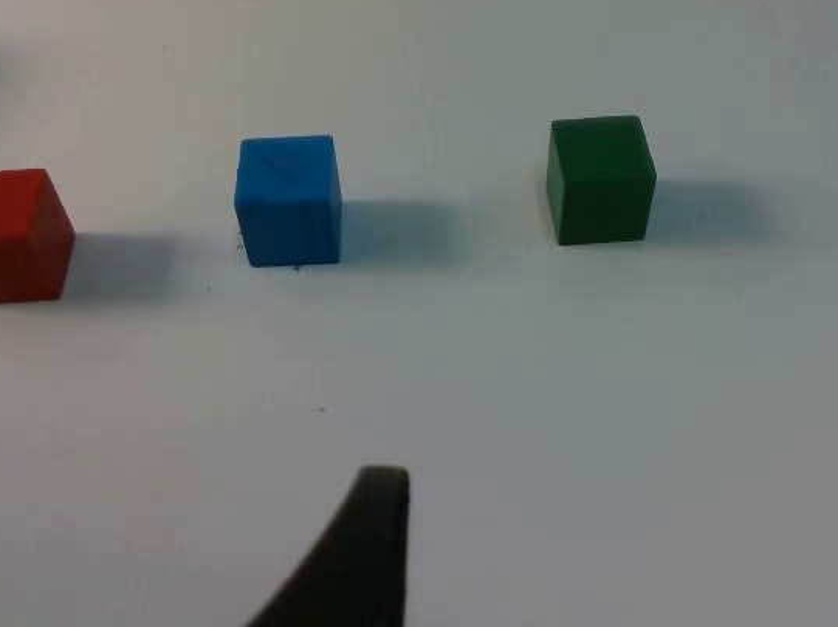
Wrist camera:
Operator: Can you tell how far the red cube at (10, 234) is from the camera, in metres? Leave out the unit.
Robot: 0.467
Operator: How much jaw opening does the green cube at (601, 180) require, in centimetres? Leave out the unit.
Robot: 6.2
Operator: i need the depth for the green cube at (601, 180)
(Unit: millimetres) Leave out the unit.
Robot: 488
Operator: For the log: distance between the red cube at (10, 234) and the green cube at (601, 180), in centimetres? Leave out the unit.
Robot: 29.7
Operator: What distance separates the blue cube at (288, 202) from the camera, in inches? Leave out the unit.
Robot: 18.9
